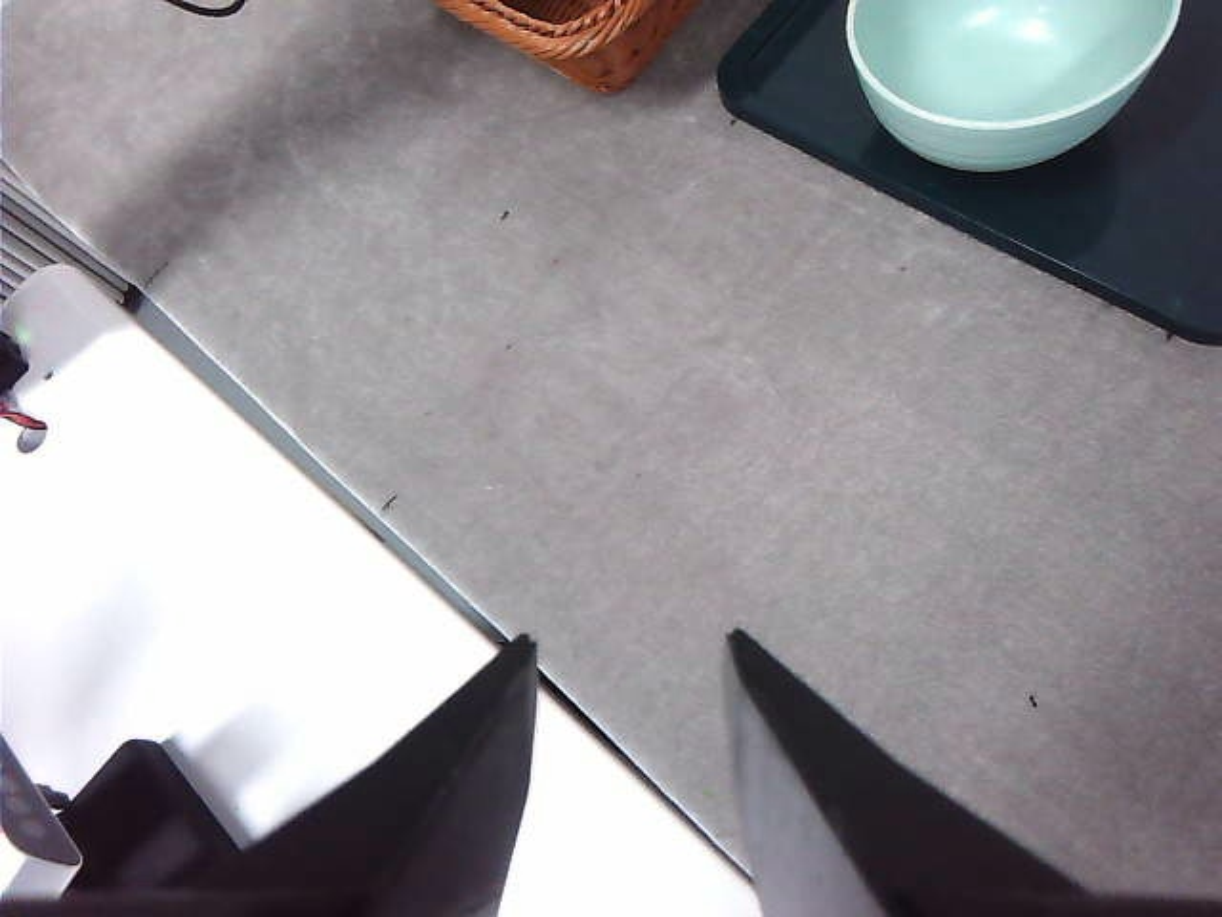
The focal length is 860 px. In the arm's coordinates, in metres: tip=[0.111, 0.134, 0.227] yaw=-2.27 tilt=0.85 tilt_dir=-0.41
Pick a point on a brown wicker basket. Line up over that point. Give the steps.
Brown wicker basket: at (600, 42)
Spot straight below the gripper: (806, 781)
Gap right in the image ≈ -0.058 m
Gap up in the image ≈ 0.304 m
Image right, in the arm's axes = (cos(yaw), sin(yaw)) = (cos(-2.27), sin(-2.27)) = (-0.644, -0.765)
Image up, in the arm's axes = (-sin(yaw), cos(yaw)) = (0.765, -0.644)
Move = gap right × image right + gap up × image up = -0.058 × (-0.644, -0.765) + 0.304 × (0.765, -0.644) = (0.270, -0.151) m
New position = tip + move = (0.111, 0.134) + (0.270, -0.151) = (0.381, -0.017) m
Length of the move = √(0.270² + (-0.151)²) = 0.309 m
Already lined up (within 0.02 m)? 0.309 ≥ 0.02, so no
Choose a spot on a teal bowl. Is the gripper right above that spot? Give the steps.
Teal bowl: at (982, 85)
Spot straight below the gripper: (806, 781)
Gap right in the image ≈ 0.102 m
Gap up in the image ≈ 0.289 m
Image right, in the arm's axes = (cos(yaw), sin(yaw)) = (cos(-2.27), sin(-2.27)) = (-0.644, -0.765)
Image up, in the arm's axes = (-sin(yaw), cos(yaw)) = (0.765, -0.644)
Move = gap right × image right + gap up × image up = 0.102 × (-0.644, -0.765) + 0.289 × (0.765, -0.644) = (0.155, -0.264) m
New position = tip + move = (0.111, 0.134) + (0.155, -0.264) = (0.266, -0.130) m
Length of the move = √(0.155² + (-0.264)²) = 0.306 m
Lined up (within 0.02 m)? 0.306 ≥ 0.02, so no
